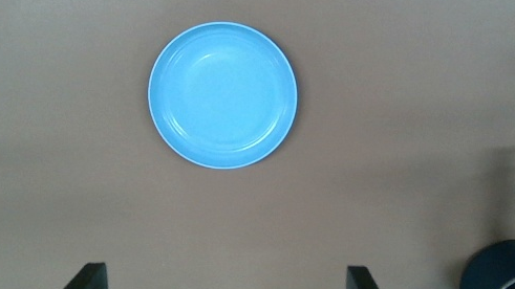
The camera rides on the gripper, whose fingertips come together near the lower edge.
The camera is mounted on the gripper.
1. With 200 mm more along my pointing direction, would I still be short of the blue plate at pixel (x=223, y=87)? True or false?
true
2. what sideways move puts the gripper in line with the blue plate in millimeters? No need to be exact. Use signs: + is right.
-31
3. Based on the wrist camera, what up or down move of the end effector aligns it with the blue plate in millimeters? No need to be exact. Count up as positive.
+70
